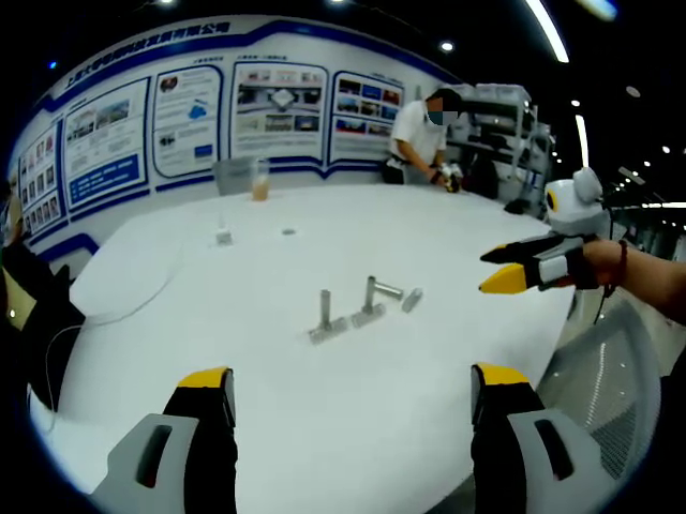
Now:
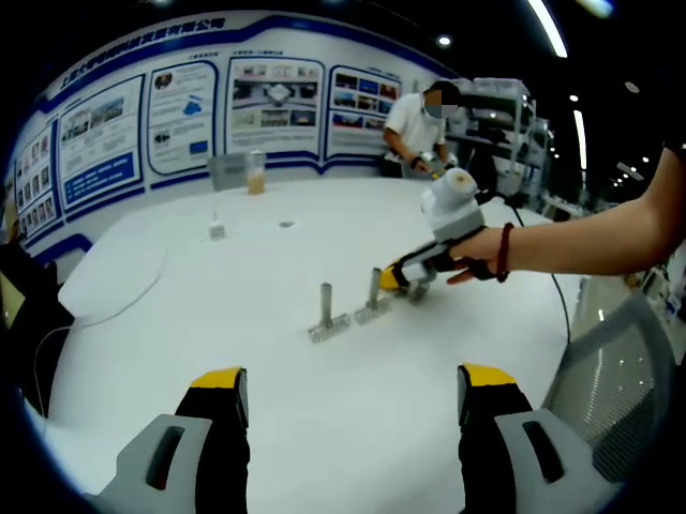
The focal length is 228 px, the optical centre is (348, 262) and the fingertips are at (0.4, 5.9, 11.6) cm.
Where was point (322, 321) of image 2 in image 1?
[321, 324]
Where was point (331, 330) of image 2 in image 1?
[330, 332]
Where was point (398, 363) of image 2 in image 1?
[391, 363]
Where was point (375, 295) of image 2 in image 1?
[371, 300]
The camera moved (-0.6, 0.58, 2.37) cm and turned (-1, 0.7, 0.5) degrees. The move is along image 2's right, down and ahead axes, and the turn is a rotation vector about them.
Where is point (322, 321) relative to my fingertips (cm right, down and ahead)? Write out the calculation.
Same point in image 1: (321, 324)
Lens distortion: small
With the camera's turn undone = (321, 324) rotated by (1, -0.7, -0.5) degrees = (319, 320)
Shift in x = 319 − 322 = -3 px, too small to triangulate
Depth ≈ 26.4 cm
Right of the camera ≈ -3.2 cm
Down from the camera ≈ 7.1 cm
Offset = (right, down, depth) − fingertips = (-3.2, 7.1, 26.4) − (0.4, 5.9, 11.6) = (-3.6, 1.2, 14.8) cm
Between the fingers? no
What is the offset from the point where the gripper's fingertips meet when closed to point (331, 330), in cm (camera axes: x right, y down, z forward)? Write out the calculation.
Same point in image 1: (330, 332)
Lens distortion: small
With the camera's turn undone = (330, 332) rotated by (1, -0.7, -0.5) degrees = (328, 328)
Shift in x = 328 − 331 = -3 px, too small to triangulate
Depth ≈ 26.2 cm
Right of the camera ≈ -2.0 cm
Down from the camera ≈ 8.1 cm
Offset = (right, down, depth) − fingertips = (-2.0, 8.1, 26.2) − (0.4, 5.9, 11.6) = (-2.4, 2.2, 14.6) cm
Between the fingers? no
